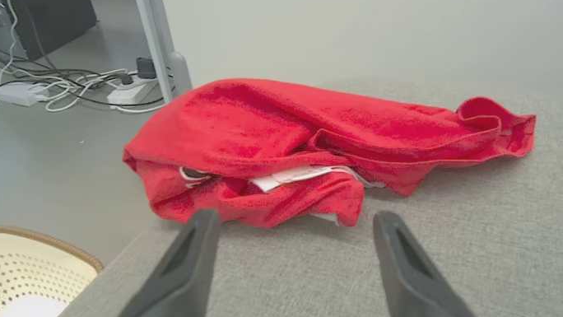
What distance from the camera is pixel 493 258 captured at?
0.668 ft

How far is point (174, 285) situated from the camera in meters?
0.078

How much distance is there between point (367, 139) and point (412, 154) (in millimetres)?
29

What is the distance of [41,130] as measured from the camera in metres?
1.428

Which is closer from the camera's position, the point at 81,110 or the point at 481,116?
the point at 481,116

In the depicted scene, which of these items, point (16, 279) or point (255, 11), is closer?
point (16, 279)

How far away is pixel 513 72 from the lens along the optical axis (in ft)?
2.086

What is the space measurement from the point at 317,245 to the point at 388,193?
6.4 centimetres

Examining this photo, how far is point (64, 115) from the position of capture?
147.6cm

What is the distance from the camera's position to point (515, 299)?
0.182m

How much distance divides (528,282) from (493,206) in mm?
59

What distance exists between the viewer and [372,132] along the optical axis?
258mm

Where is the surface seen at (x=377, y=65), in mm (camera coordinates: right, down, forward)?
(177, -170, 745)

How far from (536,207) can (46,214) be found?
1.118m

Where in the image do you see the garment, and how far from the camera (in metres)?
(314, 145), 0.258 metres

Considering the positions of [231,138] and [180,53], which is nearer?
[231,138]

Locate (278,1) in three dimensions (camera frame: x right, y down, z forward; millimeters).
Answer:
(-3, -293, 781)

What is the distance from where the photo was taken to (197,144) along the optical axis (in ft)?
0.820
